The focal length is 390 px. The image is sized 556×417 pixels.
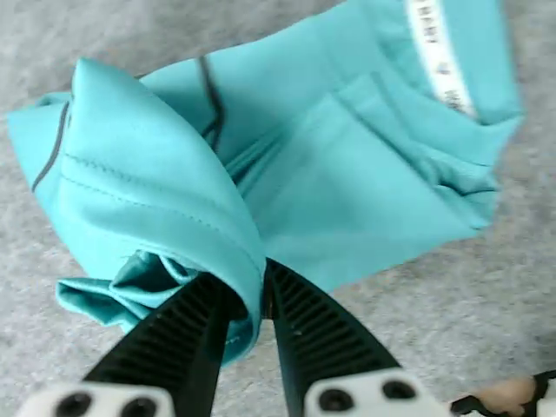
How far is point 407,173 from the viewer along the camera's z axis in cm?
17.6

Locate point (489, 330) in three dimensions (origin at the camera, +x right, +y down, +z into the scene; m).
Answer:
(0.125, 0.072, 0.223)

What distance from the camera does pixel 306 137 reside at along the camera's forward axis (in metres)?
0.176

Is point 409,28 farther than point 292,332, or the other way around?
point 409,28

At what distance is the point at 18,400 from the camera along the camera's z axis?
244 millimetres

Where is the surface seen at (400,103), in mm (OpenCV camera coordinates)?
(58, -43, 172)

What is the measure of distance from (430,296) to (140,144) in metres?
0.174

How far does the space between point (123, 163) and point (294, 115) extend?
0.274ft

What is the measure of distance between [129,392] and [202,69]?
13.5 cm

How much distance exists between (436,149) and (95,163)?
0.139 m

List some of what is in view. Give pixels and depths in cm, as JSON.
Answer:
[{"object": "teal shirt", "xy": [347, 200], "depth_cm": 18.3}]

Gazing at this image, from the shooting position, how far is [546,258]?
0.208 meters

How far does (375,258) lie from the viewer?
0.192m

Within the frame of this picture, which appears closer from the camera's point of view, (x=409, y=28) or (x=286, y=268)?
(x=286, y=268)

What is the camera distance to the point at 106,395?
2.85 inches

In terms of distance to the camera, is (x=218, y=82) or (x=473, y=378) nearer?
(x=218, y=82)

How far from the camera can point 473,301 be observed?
0.711 feet

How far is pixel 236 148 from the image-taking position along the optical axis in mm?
179
